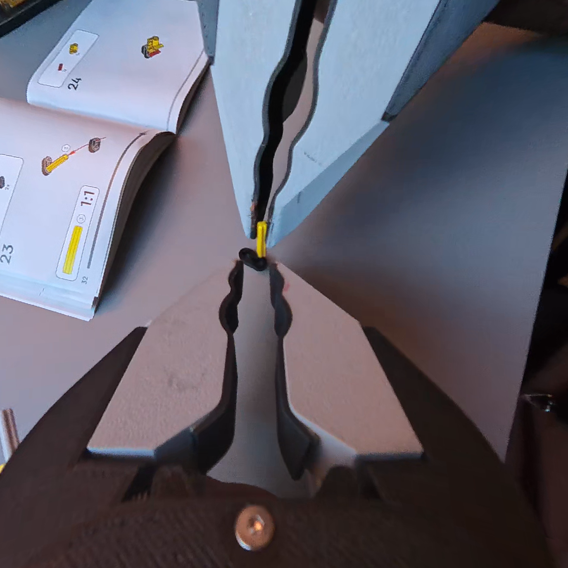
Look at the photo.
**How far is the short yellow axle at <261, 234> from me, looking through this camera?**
Roughly 14.2 centimetres

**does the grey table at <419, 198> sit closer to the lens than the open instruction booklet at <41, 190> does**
No

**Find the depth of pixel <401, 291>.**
Roughly 17.1 centimetres

